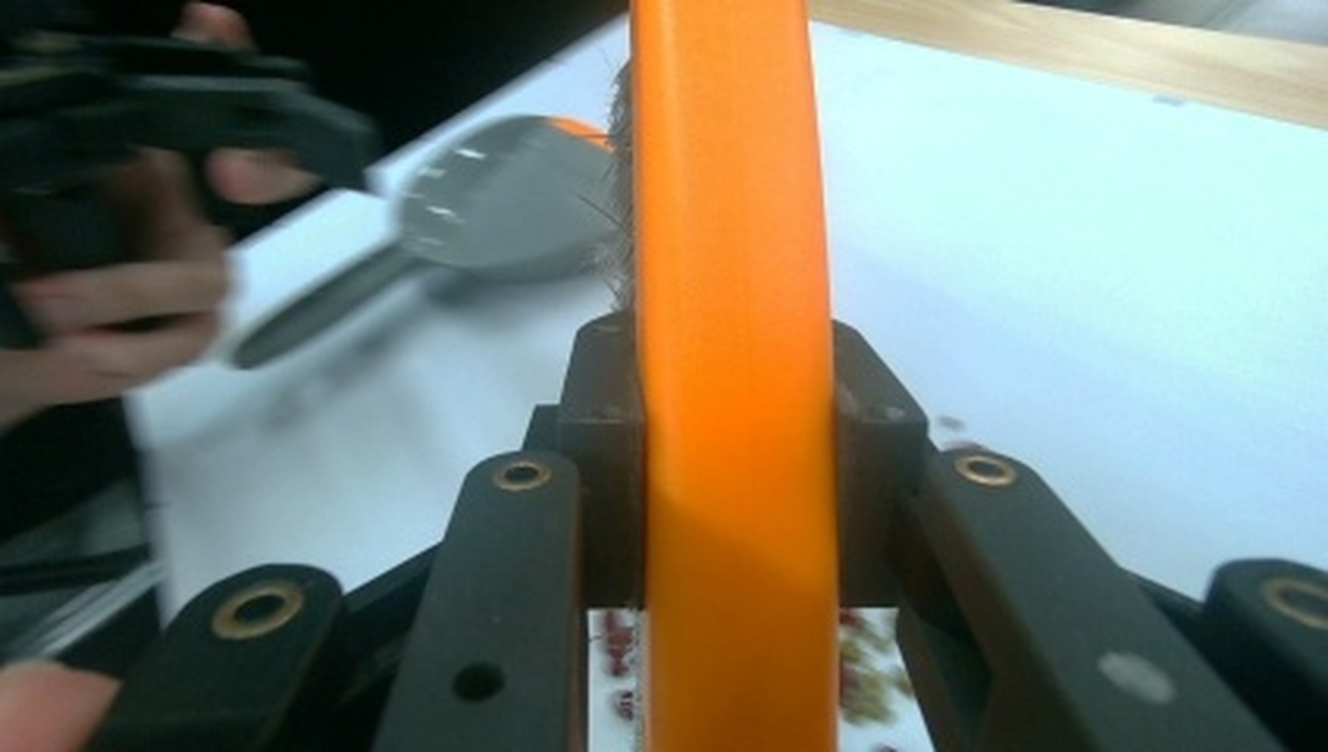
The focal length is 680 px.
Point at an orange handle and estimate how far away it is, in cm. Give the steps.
Position in the image: (740, 687)
Edge pixels: (643, 377), (831, 374)
Apparent size = √((831 - 643)² + (377 - 374)²) = 188 px
Physical size ≈ 2.2 cm
Distance from the camera = focal length · physical size / apparent size = 680 · 2.2 / 188 = 8.0 cm
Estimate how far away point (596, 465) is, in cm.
7.8
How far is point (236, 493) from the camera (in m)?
0.321
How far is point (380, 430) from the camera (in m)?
0.323
